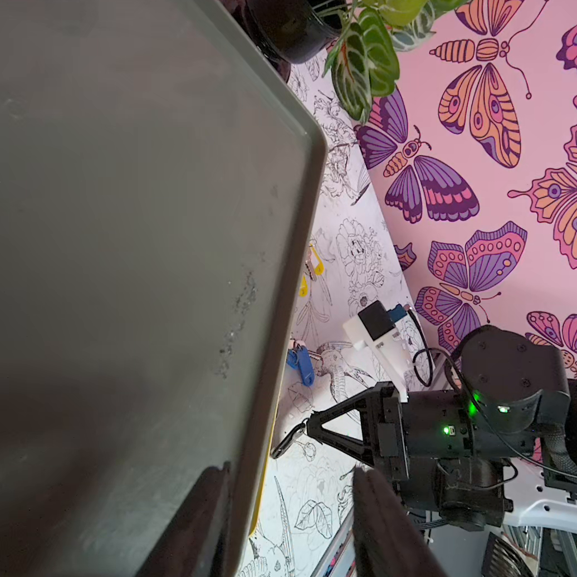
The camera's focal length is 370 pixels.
I need to line up with the black plant pot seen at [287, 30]. How far sideways?
Answer:
0.7 cm to the left.
What's the along-axis gap between the gripper tips and the black plant pot?
[a] 33.2 cm
[b] 16.2 cm
Answer:
[a]
wrist camera: gripper needs up or down to point at the black plant pot?
[a] up
[b] down
Answer:
[a]
